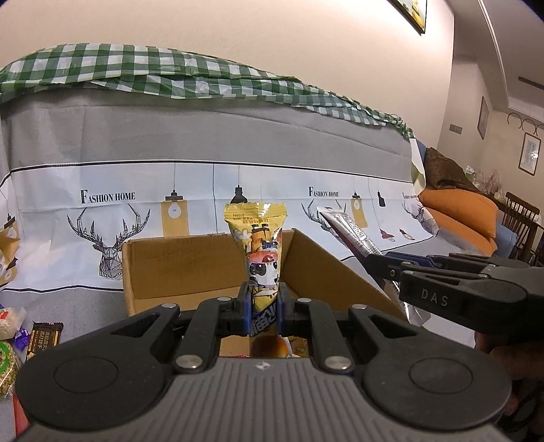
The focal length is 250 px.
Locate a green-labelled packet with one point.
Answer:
(6, 367)

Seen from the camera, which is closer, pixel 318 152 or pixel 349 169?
pixel 318 152

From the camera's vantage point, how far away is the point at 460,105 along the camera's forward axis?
1.990 meters

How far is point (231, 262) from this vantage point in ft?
1.280

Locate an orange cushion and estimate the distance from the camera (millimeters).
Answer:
(459, 214), 1000 millimeters

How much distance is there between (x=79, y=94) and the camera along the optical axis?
0.369 metres

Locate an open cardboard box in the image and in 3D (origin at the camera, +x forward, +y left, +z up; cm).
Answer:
(176,268), at (34.4, 12.5, -5.8)

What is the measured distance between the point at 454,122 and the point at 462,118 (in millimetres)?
141

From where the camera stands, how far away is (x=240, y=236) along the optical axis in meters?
0.142

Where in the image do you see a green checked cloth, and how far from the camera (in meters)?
[170, 71], 0.463 meters

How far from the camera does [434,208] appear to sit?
3.561ft

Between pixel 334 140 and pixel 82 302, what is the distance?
824 millimetres

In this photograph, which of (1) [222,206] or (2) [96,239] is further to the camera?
(1) [222,206]

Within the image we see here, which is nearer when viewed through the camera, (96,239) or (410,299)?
(410,299)

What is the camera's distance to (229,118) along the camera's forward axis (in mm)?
585

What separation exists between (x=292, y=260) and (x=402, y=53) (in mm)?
1414

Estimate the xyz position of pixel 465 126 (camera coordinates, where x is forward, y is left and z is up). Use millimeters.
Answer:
(2135, -2422, 1212)

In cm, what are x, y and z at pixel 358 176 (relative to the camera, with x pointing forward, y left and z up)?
(88.6, -34.9, 19.1)

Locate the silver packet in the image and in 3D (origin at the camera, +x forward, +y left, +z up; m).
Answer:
(353, 234), at (0.240, -0.088, -0.007)

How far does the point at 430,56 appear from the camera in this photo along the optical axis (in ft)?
3.854

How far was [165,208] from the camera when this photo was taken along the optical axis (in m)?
0.544

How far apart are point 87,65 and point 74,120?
0.127m

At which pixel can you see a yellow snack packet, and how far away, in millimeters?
(260, 244), 138 millimeters
